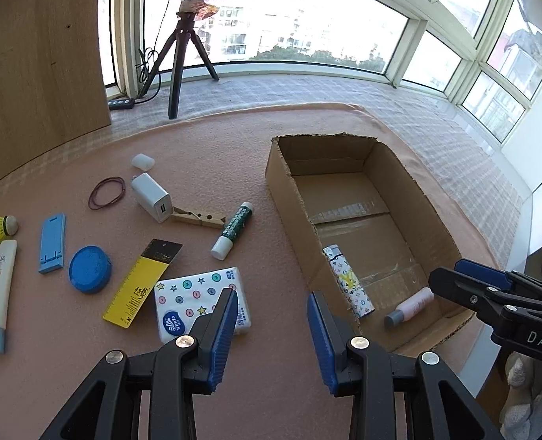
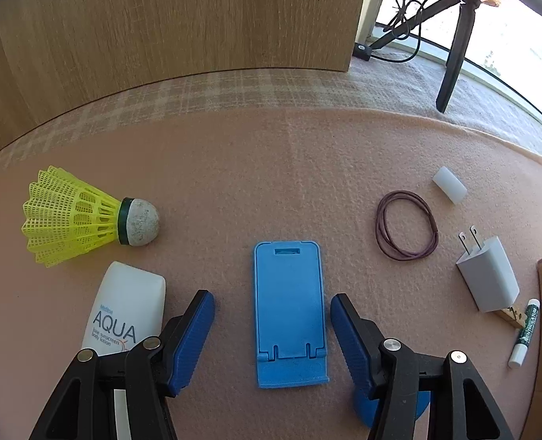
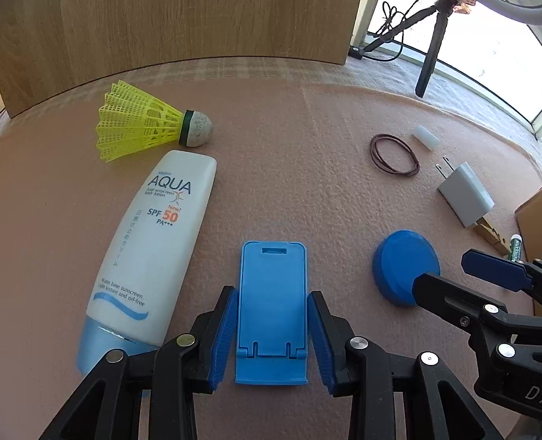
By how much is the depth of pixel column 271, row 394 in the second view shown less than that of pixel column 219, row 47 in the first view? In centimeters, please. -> 36.9 centimeters.
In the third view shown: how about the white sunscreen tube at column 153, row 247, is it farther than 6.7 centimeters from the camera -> Yes.
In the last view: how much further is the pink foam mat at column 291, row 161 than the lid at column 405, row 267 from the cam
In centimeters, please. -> Approx. 4.5 centimeters.
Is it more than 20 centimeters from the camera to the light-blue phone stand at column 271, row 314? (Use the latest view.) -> No.
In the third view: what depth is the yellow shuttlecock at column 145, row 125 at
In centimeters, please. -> Approx. 13.8 centimeters.
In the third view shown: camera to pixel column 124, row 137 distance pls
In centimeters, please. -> Approx. 13.4 centimeters.
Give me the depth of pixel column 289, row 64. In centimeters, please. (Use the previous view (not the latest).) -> Approx. 20.9 centimeters.
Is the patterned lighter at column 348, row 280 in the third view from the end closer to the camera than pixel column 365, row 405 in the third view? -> No.
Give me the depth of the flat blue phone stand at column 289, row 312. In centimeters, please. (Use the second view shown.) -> Approx. 11.7 centimeters.
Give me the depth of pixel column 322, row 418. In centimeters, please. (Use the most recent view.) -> Approx. 9.6 centimeters.
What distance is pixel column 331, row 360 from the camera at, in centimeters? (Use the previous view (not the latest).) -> Approx. 11.1 centimeters.
